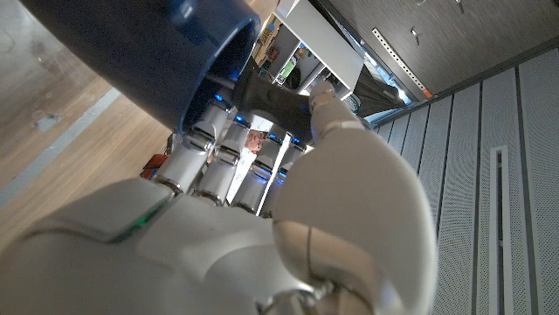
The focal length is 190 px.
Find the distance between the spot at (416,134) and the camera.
Around 6.4 feet
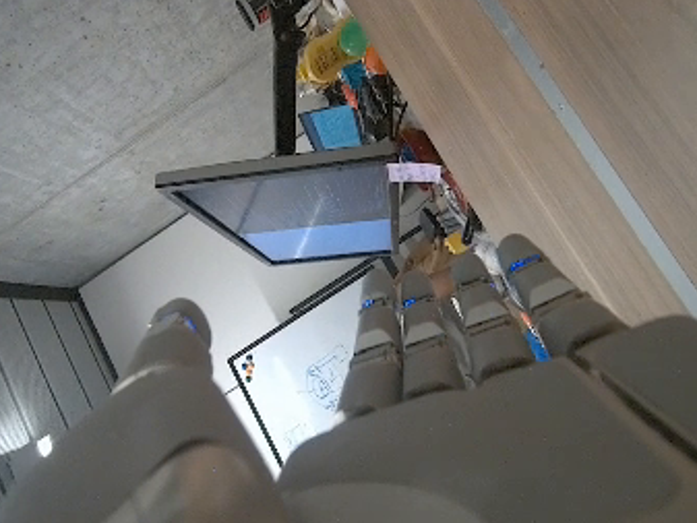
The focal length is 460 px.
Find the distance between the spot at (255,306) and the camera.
Around 8.0 feet
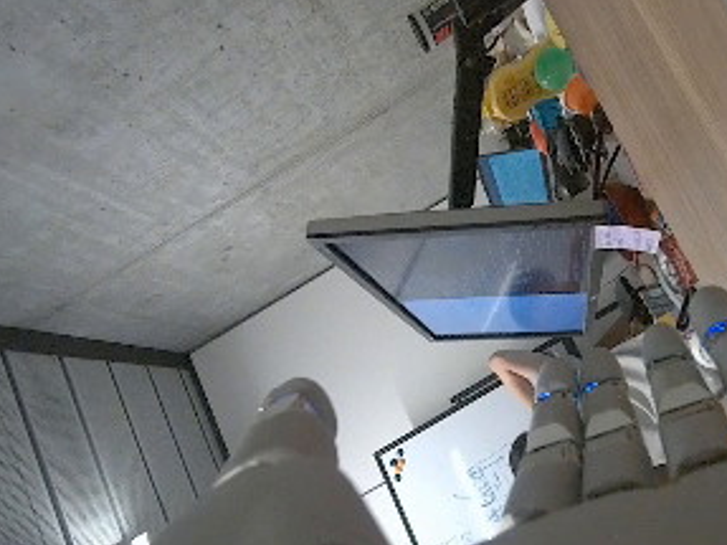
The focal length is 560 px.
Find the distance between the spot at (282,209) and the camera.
Around 6.9 feet
